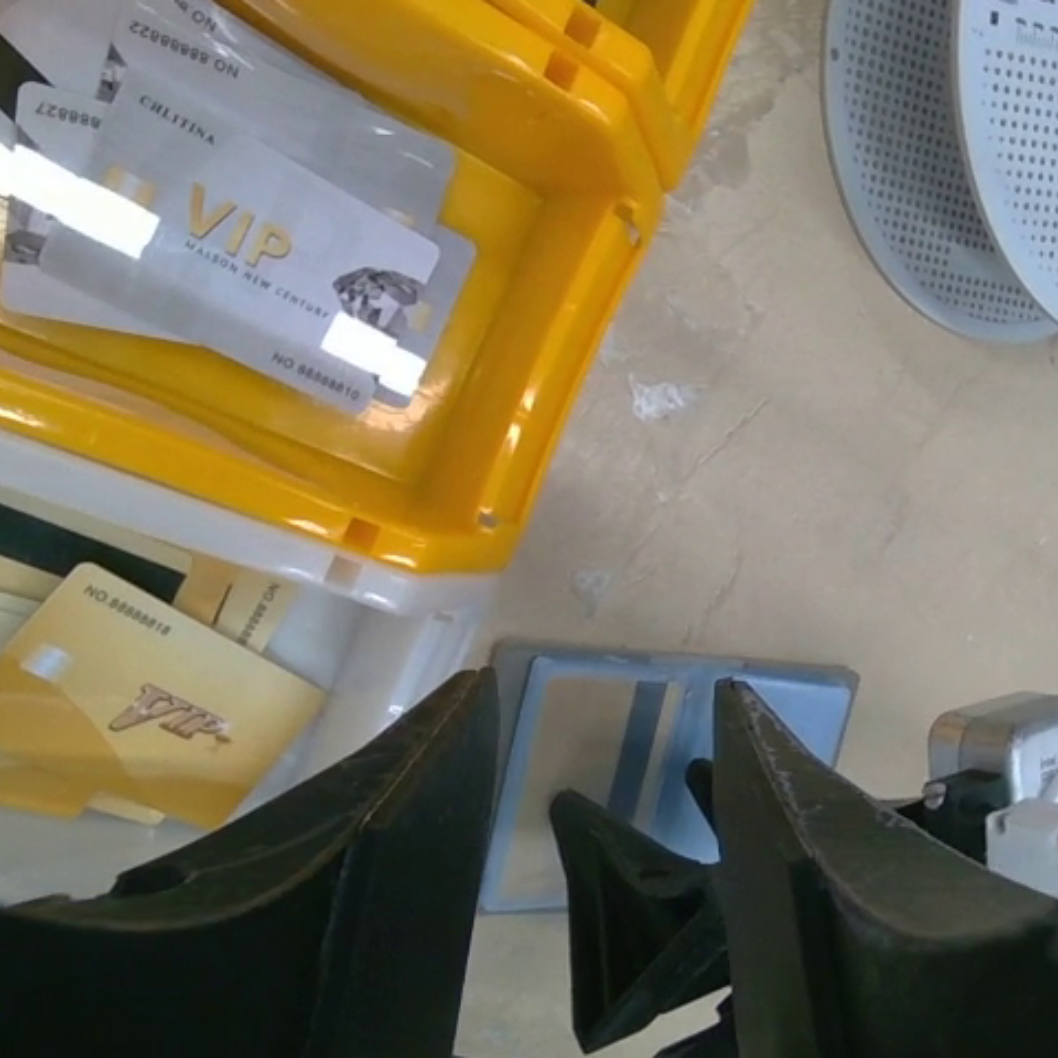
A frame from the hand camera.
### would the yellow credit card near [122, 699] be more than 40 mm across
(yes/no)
yes

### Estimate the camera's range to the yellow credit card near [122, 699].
26 cm

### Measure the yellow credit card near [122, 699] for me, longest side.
8 cm

